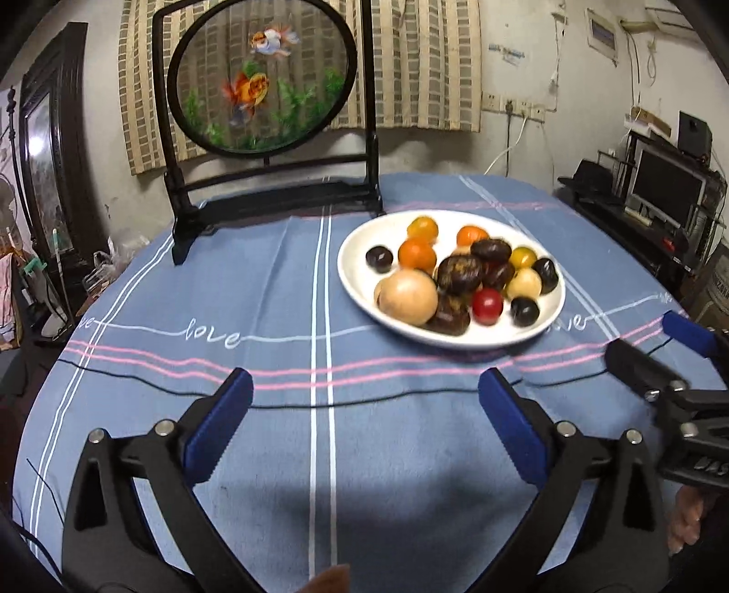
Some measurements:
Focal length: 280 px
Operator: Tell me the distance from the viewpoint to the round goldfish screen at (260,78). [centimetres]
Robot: 31.2 cm
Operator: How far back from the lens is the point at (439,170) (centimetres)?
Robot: 105.9 cm
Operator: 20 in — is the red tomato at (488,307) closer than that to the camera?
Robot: yep
